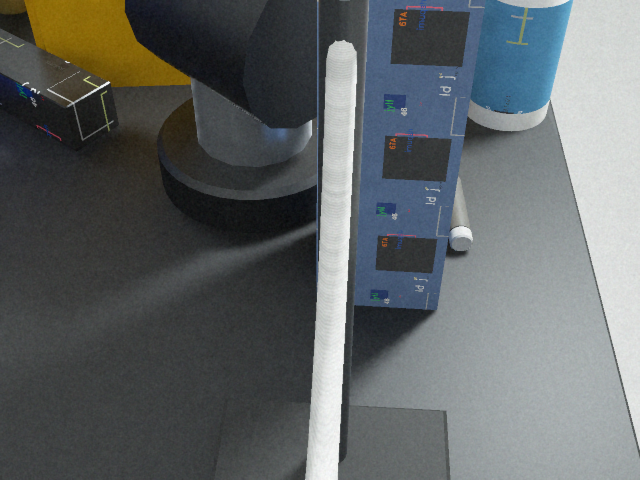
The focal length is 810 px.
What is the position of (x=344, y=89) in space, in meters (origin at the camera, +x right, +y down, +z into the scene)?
(0.007, -0.042, 0.227)

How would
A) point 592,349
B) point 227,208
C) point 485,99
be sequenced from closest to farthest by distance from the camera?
1. point 592,349
2. point 227,208
3. point 485,99

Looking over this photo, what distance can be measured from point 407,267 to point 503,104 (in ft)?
0.63

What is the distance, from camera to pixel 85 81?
1.853 feet

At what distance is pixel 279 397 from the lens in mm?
419

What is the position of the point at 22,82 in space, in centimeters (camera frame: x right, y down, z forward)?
(-20.8, -11.0, 56.4)

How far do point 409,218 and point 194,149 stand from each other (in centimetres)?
16.6

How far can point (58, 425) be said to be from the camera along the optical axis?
0.41 meters

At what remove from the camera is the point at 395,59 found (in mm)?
352

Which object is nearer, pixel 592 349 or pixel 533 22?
pixel 592 349

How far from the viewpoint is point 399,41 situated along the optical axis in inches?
13.60

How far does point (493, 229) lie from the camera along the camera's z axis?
51.2 centimetres

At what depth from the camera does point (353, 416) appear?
1.291 ft

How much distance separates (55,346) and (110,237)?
8.8cm

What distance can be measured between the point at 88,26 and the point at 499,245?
1.099ft

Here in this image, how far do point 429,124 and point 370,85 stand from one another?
0.03m

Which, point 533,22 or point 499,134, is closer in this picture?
point 533,22

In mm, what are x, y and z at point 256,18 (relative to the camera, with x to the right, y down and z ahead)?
(-32, -111, 404)

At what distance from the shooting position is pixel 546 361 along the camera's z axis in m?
0.44

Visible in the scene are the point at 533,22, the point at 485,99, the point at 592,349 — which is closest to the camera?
the point at 592,349

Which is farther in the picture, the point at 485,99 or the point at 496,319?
the point at 485,99

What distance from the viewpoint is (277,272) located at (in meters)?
0.48

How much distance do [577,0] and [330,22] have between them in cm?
234.5
